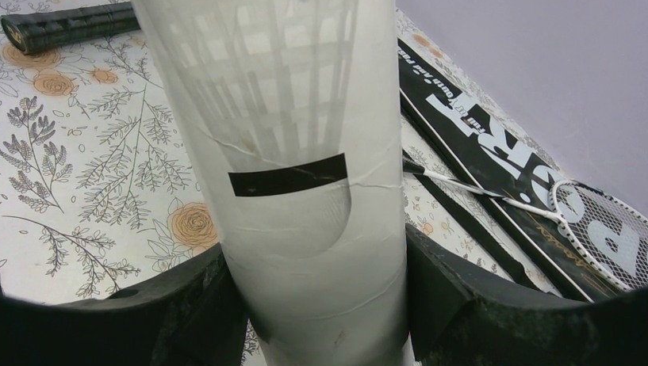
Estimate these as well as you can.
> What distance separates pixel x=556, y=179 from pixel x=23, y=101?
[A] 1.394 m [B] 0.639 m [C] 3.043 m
[B]
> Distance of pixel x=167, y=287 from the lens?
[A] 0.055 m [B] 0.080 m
[B]
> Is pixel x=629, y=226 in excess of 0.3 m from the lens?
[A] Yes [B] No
[A]
